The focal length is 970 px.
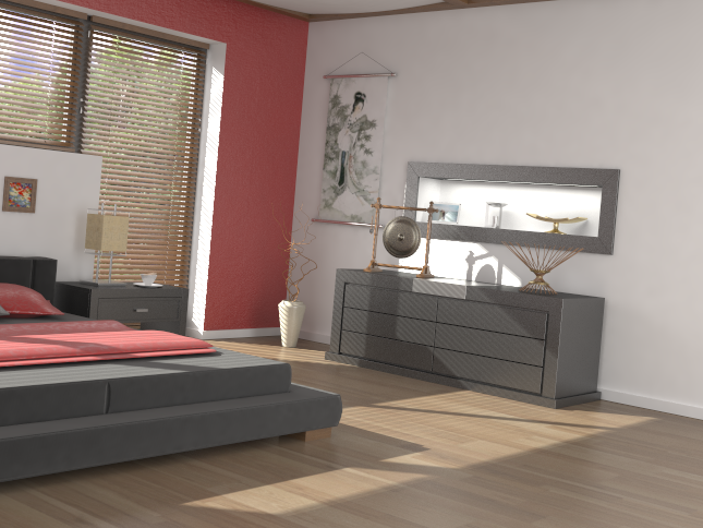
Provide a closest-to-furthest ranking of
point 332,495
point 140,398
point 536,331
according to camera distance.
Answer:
point 332,495, point 140,398, point 536,331

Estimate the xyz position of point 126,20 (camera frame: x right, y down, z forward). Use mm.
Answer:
(-1451, -1576, 6265)

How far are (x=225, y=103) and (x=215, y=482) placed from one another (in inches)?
156

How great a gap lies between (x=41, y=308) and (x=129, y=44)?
7.52 feet

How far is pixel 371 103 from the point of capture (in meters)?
6.95

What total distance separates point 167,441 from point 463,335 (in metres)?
2.58

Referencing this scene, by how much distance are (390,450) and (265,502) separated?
37.9 inches

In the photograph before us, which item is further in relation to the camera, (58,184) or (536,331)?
(58,184)

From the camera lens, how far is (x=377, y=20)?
6.95 m

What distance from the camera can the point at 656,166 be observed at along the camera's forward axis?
552 centimetres

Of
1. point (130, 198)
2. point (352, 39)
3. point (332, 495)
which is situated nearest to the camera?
point (332, 495)

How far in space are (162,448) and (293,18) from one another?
4538 millimetres

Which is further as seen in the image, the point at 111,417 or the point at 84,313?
the point at 84,313

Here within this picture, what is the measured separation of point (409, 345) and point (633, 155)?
1772mm

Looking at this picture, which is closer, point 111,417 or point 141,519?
point 141,519

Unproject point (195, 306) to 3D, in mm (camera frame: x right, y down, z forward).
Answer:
(-1114, 299, 6983)

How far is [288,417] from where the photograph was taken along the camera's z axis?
3.97 meters

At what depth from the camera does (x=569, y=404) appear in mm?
5410

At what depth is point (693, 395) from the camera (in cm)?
536

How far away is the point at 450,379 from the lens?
5757 mm

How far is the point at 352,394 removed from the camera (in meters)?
5.27

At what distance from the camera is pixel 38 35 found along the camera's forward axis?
5.97 metres

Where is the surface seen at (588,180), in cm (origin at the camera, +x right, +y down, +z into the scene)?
(143, -50, 579)
